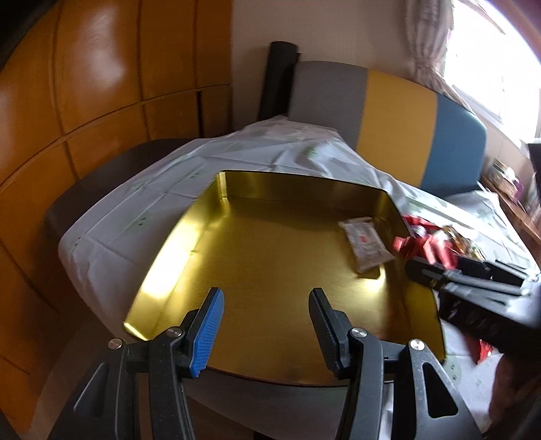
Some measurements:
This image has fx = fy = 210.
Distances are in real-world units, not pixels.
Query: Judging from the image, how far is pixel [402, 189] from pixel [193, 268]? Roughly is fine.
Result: ~18 inches
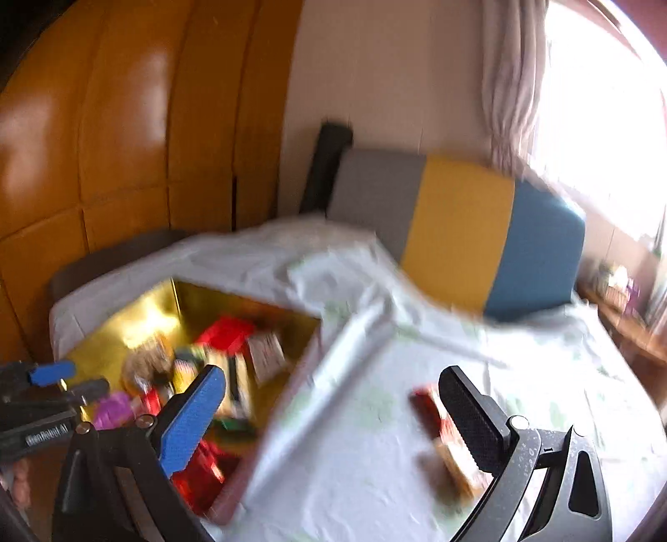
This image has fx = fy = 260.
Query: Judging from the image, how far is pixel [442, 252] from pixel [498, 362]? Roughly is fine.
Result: ~25 inches
